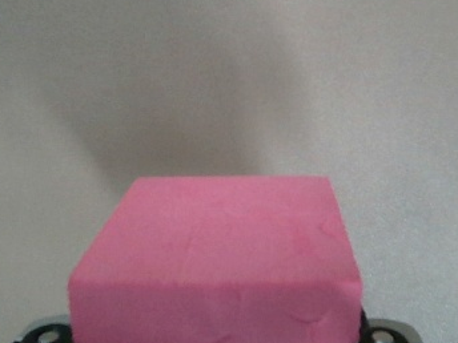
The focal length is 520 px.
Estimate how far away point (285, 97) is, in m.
0.225
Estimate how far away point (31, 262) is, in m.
0.236
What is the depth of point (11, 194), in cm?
23.1
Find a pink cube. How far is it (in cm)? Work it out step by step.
Position in the image: (213, 293)
Endpoints: (71, 301), (360, 301)
Span in pixels = 360 - 71 = 289 px
Real span: about 5.9 cm
Distance from the camera = focal length * real span / span in pixels = 520 * 5.9 / 289 = 10.6 cm
